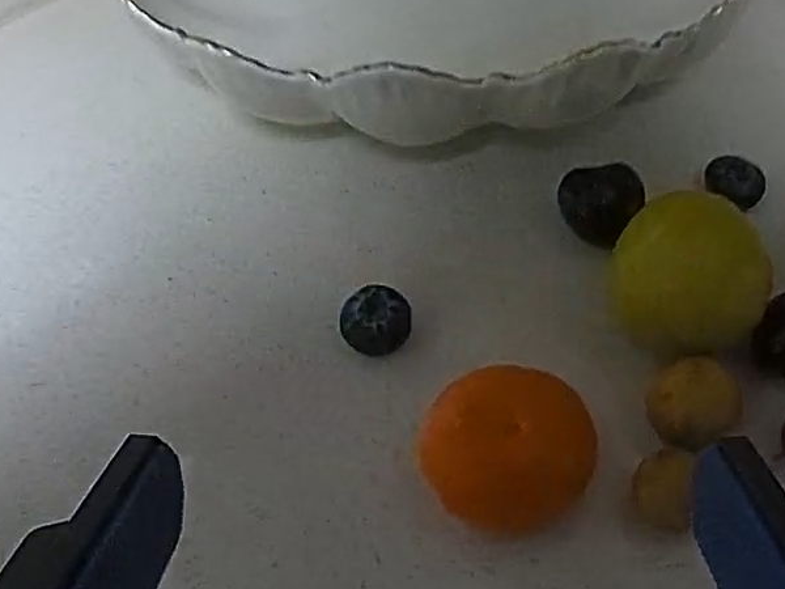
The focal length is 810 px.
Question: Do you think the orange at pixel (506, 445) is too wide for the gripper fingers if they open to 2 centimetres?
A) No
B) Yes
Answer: B)

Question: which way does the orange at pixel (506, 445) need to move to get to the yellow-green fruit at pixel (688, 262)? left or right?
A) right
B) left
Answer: A)

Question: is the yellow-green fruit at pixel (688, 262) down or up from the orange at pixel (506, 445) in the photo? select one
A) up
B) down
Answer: A)

